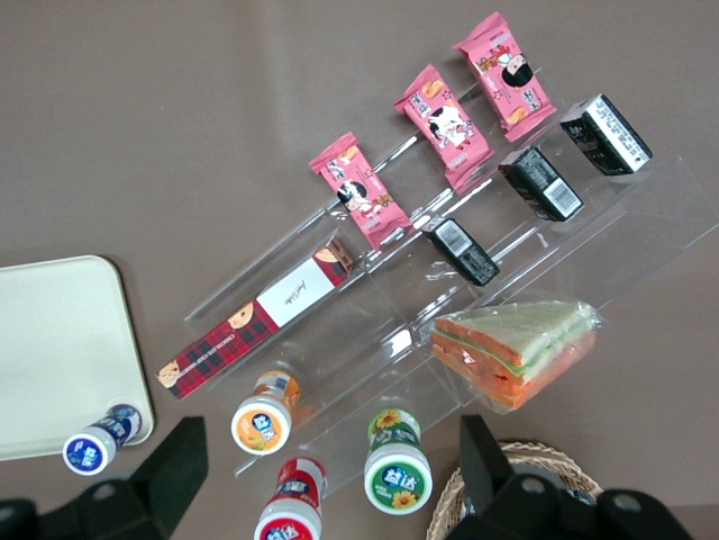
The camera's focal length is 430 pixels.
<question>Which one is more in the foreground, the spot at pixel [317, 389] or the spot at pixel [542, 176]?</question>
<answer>spot at pixel [542, 176]</answer>
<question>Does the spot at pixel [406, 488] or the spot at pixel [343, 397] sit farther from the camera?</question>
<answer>spot at pixel [343, 397]</answer>
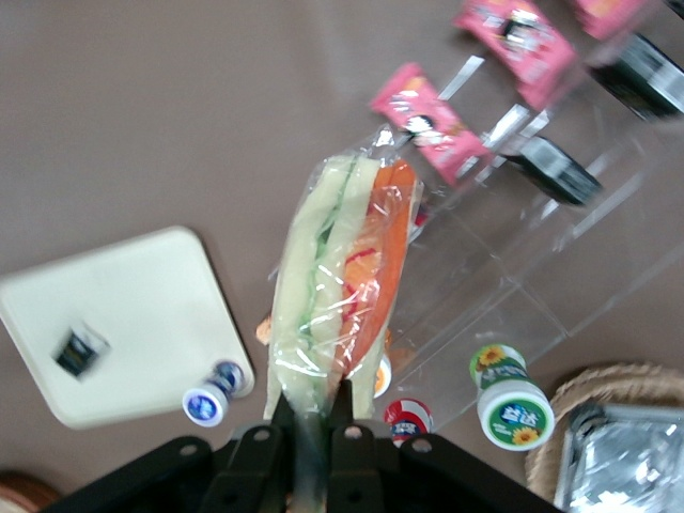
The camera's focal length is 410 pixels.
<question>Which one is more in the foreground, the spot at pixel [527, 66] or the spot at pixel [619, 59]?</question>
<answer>spot at pixel [619, 59]</answer>
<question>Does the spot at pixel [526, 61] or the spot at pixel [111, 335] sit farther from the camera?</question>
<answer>spot at pixel [111, 335]</answer>
